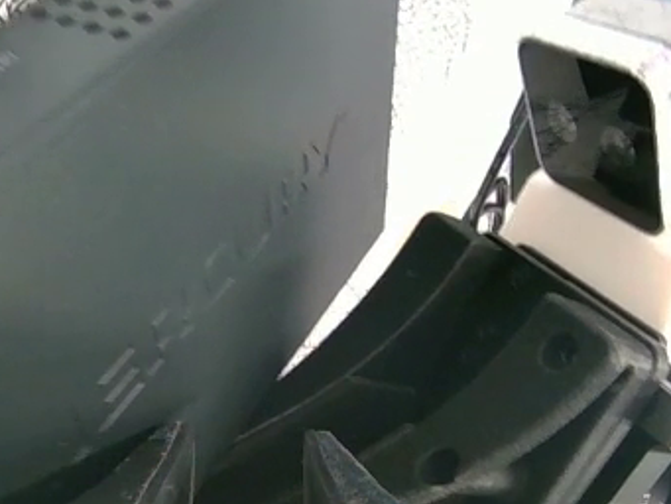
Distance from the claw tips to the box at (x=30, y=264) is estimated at 65 millimetres.
